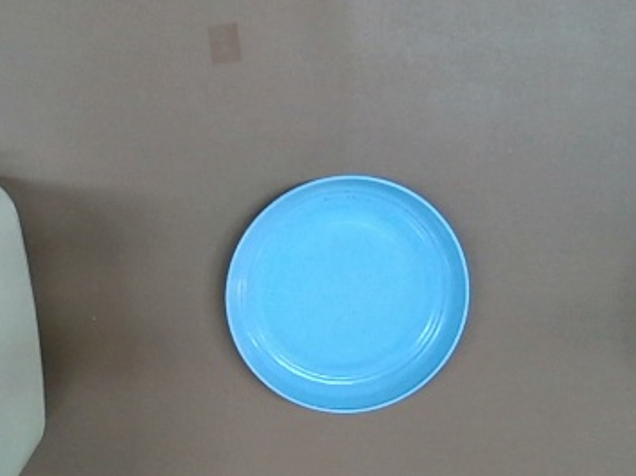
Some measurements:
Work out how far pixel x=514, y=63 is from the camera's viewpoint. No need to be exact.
About 58cm.
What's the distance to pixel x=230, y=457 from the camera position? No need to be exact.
About 60cm.
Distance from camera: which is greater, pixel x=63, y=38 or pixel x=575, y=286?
Pixel x=575, y=286 is the farther one.
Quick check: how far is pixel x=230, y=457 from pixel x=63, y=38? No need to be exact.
The distance is about 38cm.
